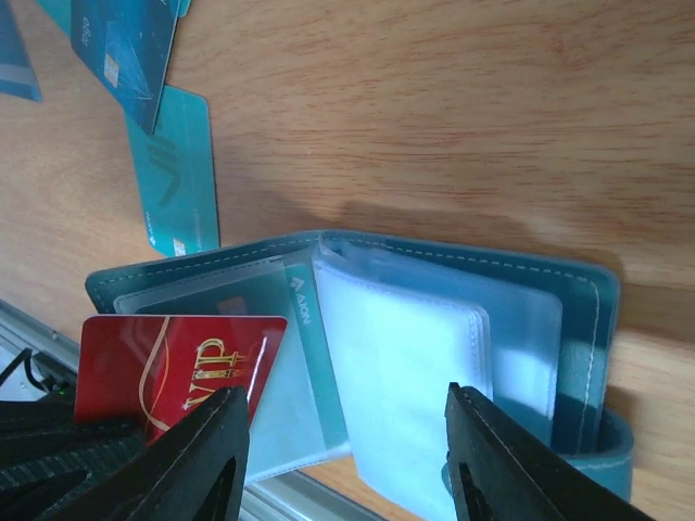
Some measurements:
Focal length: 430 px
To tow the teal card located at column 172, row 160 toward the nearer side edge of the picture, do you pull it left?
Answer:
yes
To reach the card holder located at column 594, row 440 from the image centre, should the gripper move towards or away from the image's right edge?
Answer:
towards
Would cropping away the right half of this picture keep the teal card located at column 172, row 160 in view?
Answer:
yes
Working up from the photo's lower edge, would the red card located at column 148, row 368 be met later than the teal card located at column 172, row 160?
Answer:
no
